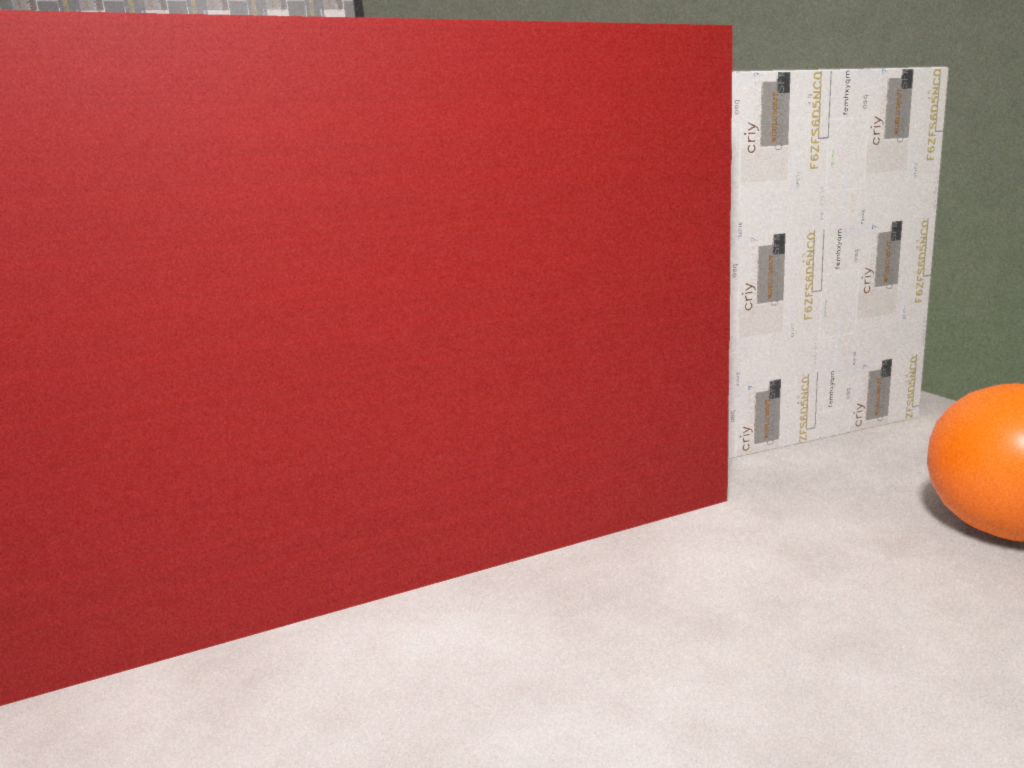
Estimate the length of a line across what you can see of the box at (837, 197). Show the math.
Real span ≈ 20.8 cm
Endpoints: (835, 435), (839, 69)
Span in pixels = √((839 − 835)² + (435 − 69)²) = 366 px
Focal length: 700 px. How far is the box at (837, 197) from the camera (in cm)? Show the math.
Distance = focal length × real span / span in pixels = 700 × 20.8 / 366 = 39.8 cm
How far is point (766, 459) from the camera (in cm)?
40.5
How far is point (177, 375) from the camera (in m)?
0.243
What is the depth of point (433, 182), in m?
0.263
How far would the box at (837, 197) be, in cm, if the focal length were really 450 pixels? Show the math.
Distance = focal length × real span / span in pixels = 450 × 20.8 / 366 = 25.6 cm
